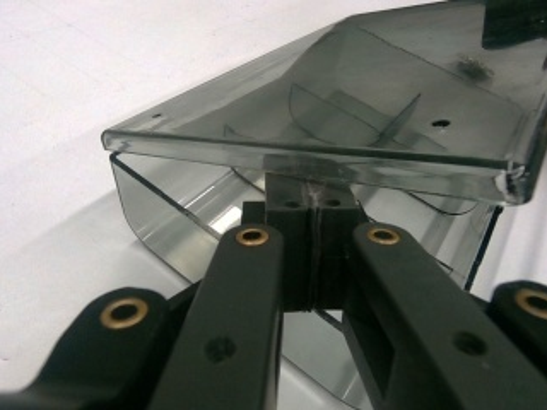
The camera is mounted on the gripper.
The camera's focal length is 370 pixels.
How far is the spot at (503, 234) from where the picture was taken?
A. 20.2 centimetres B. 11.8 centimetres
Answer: A.
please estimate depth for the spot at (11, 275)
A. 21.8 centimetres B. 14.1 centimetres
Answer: B.
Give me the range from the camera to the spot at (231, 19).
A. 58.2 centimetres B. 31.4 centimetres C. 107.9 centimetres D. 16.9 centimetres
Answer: B.
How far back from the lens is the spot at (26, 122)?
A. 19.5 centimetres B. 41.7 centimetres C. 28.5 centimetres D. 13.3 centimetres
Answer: A.
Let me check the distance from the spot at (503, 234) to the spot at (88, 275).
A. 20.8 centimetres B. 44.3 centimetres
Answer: A.
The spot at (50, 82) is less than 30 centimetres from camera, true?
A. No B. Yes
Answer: B.
